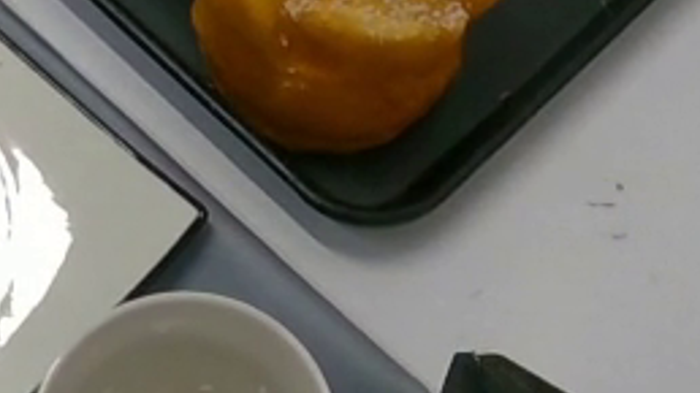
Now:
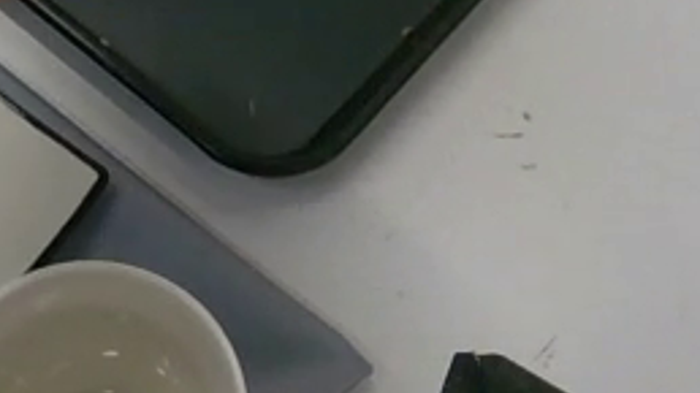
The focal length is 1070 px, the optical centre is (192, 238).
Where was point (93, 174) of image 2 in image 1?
[193, 212]
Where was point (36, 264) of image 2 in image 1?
[134, 293]
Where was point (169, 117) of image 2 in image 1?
[270, 163]
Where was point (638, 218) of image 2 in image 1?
out of view
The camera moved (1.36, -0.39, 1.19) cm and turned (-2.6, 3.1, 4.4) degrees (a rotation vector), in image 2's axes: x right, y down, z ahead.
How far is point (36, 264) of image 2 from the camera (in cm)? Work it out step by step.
Match in image 1: (134, 293)
Lens distortion: small
Without the rotation = (134, 293) rotated by (2.6, -3.1, -4.4) degrees = (78, 251)
Shift in x = 78 - 36 = 42 px
Pixels from centre = 78 - 192 = -114 px
Depth = (focal length × move right - pixels from centre × move ahead) / shift = (1070 × 1.36 - (-114) × 1.19) / 42 = (1455.2 - (-135.66)) / 42 = 1590.86 / 42 = 37.9 cm
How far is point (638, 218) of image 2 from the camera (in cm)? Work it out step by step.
Match in image 1: out of view, so can't triangulate
Depth ≈ 41.1 cm
